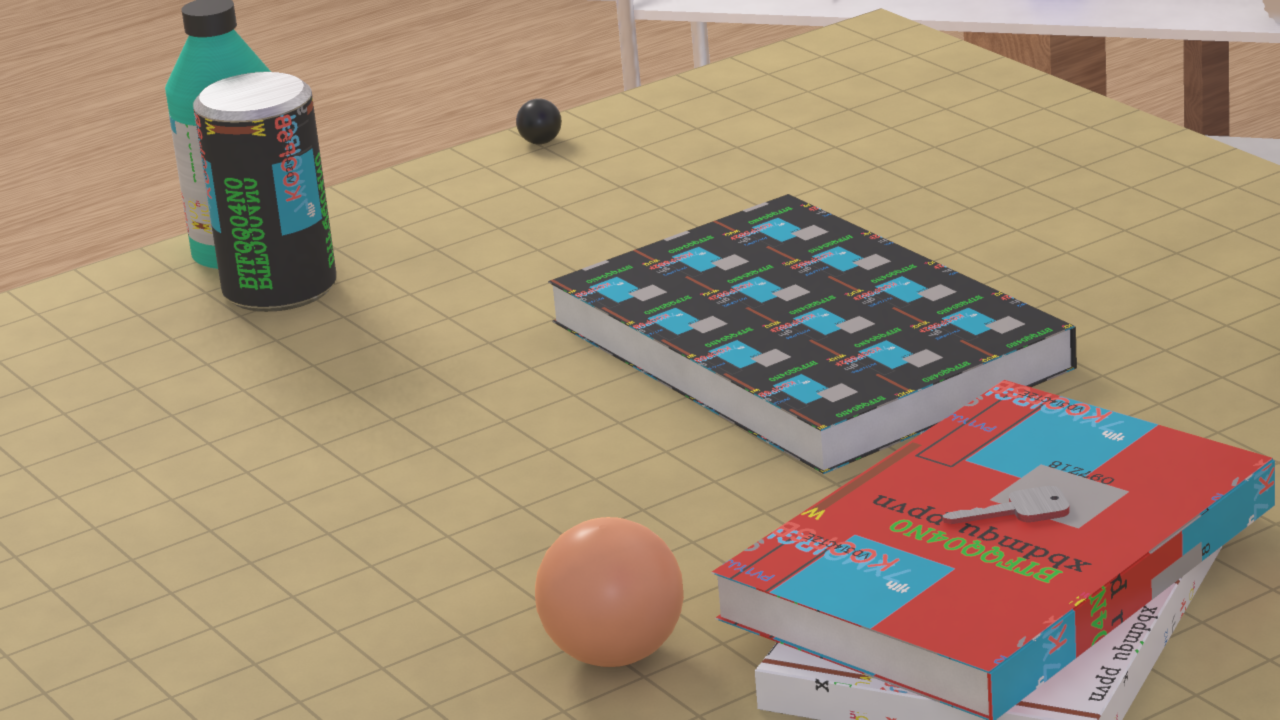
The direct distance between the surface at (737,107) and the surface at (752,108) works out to 0.01m.
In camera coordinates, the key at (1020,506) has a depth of 1.47m.
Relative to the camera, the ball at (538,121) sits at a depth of 2.02m.
